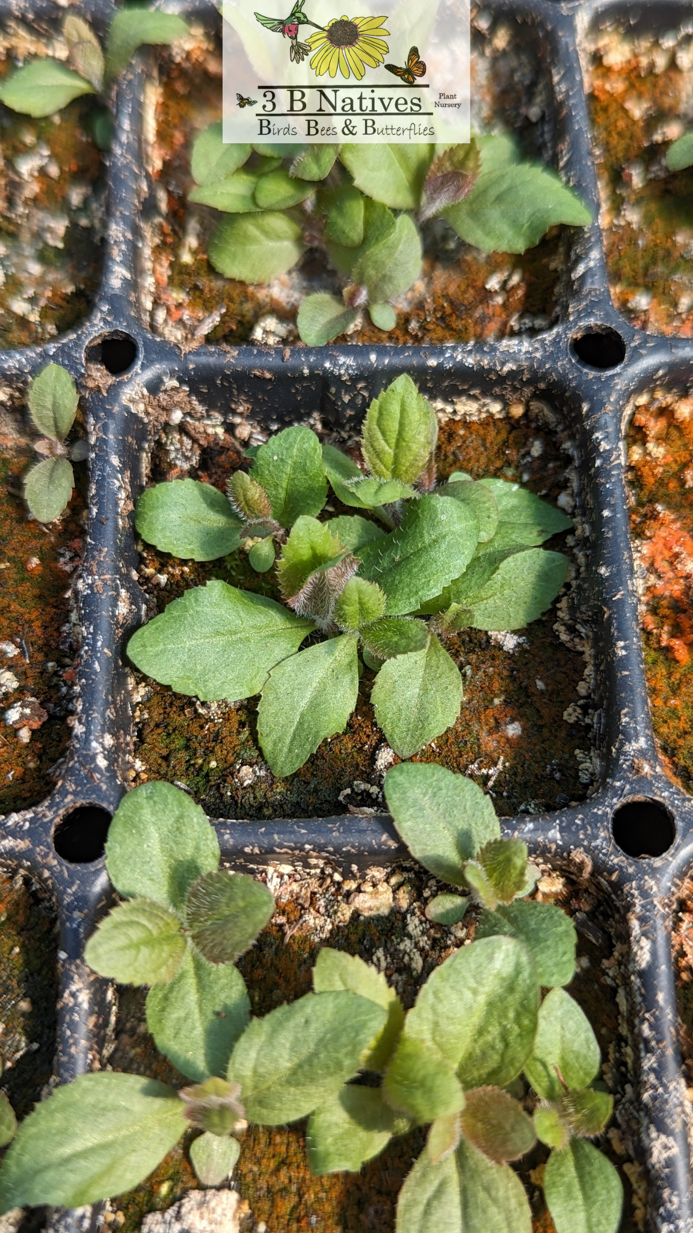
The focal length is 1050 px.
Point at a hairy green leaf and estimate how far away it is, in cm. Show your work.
Position in the image: (216, 641)
Endpoints: (130, 654), (312, 627)
Apparent span = sqrt((312 - 130)^2 + (654 - 627)^2) = 184 px
True span ≈ 1.7 cm
Distance from the camera = focal length * true span / apparent span = 1050 * 1.7 / 184 = 9.7 cm
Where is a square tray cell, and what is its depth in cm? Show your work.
Position in the image: (497, 669)
Endpoints: (135, 676), (589, 631)
Apparent span = sqrt((589 - 135)^2 + (676 - 631)^2) = 456 px
True span ≈ 4.3 cm
Distance from the camera = focal length * true span / apparent span = 1050 * 4.3 / 456 = 9.9 cm
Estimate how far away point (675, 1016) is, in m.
0.085
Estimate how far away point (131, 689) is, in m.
0.099
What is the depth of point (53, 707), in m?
0.098
